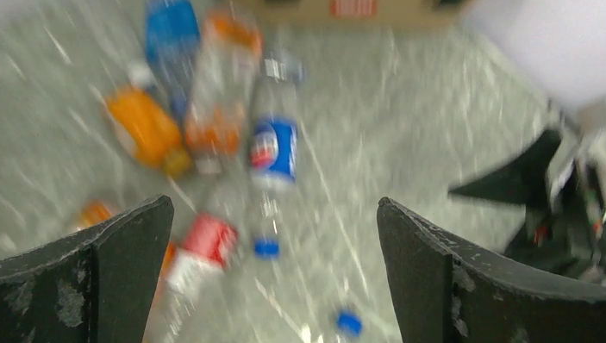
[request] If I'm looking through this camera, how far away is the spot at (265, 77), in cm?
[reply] Roughly 55.0 centimetres.
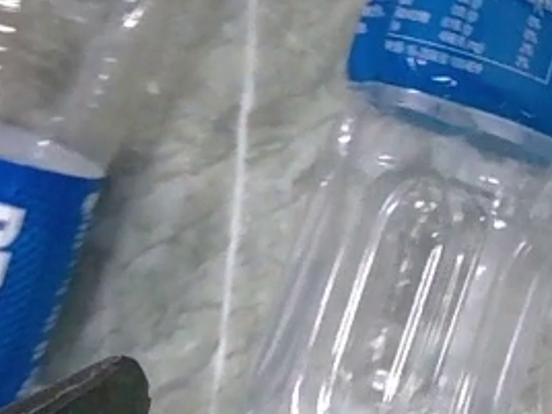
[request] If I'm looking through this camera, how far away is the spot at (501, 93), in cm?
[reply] Roughly 17.6 centimetres.
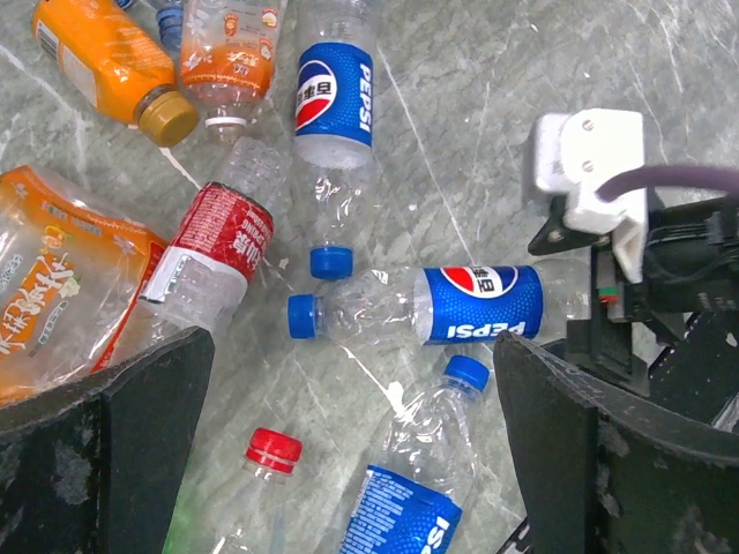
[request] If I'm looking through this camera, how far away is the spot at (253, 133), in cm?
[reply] Roughly 39.9 centimetres.
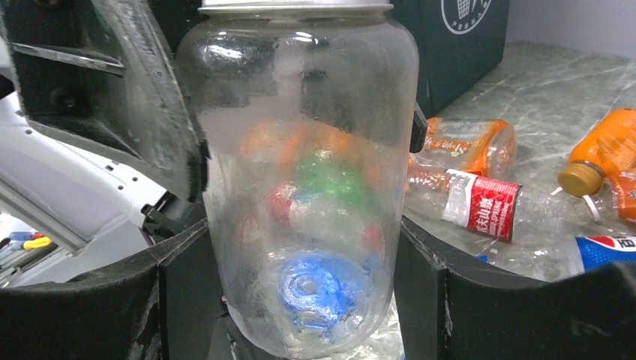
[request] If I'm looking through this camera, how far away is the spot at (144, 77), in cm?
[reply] Roughly 7.3 centimetres.
